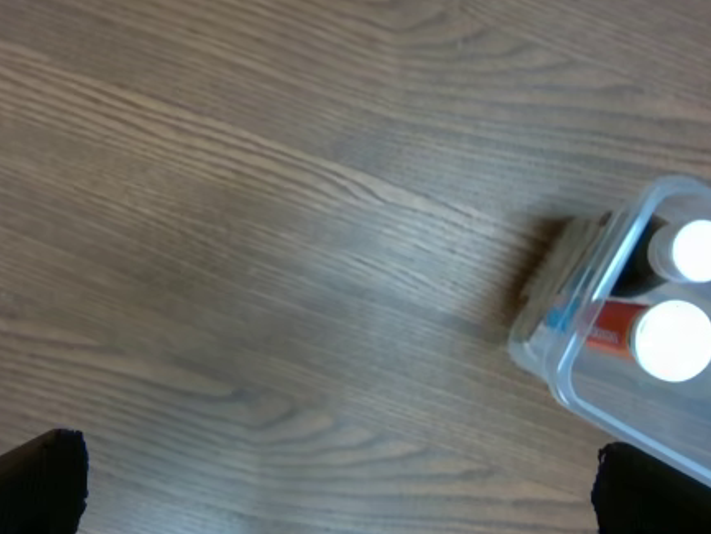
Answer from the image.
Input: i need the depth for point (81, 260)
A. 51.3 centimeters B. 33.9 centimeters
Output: B
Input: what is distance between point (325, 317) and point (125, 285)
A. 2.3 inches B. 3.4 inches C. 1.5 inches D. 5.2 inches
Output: D
